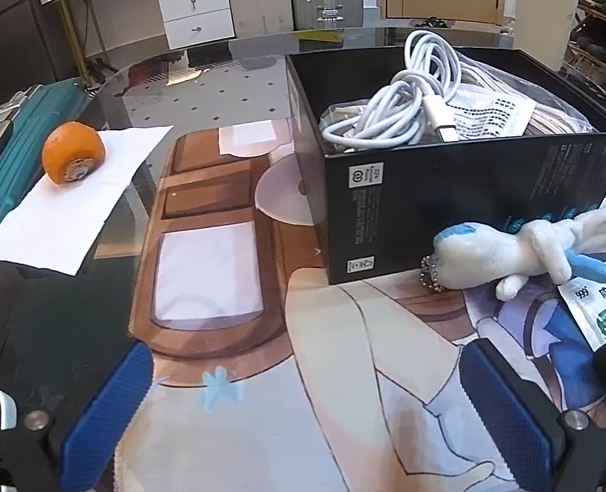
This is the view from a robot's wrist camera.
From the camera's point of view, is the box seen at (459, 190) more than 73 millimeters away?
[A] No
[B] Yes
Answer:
B
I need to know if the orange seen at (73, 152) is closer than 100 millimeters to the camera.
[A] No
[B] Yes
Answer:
A
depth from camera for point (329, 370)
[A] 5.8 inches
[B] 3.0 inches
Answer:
A
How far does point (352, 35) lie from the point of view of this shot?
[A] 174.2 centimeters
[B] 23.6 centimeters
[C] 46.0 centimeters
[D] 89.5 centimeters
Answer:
C
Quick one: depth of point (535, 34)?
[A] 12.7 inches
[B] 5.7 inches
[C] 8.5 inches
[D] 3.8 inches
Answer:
A
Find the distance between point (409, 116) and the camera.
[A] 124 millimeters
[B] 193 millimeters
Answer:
A
